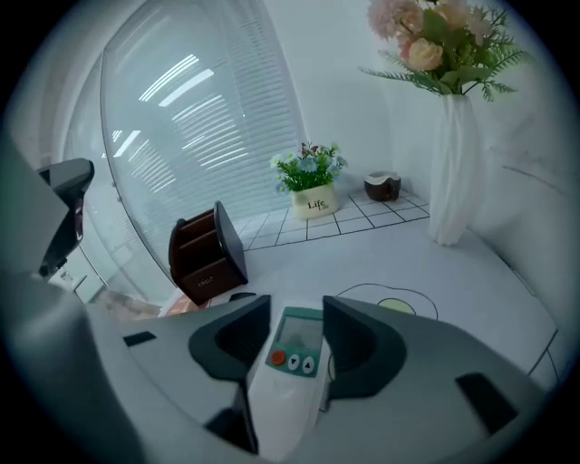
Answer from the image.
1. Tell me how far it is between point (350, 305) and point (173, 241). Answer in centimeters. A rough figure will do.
27 centimeters
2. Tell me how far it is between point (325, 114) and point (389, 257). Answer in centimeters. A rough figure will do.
41 centimeters
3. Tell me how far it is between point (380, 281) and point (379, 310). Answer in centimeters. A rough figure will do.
11 centimeters
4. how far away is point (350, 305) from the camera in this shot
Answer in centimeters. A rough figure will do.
8 centimeters
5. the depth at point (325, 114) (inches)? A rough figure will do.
13 inches
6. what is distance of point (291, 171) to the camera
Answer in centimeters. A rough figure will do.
29 centimeters
